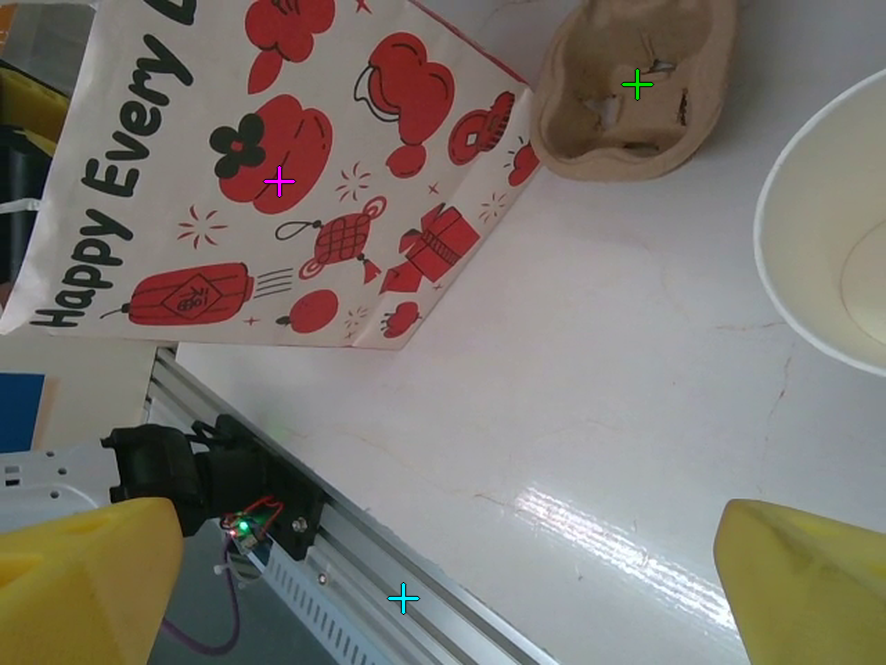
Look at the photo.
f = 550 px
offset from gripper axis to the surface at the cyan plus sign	Left 3.1 cm / down 29.5 cm
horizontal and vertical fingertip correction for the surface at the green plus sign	Right 11.3 cm / up 6.0 cm
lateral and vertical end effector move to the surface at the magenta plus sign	Left 8.0 cm / up 2.0 cm
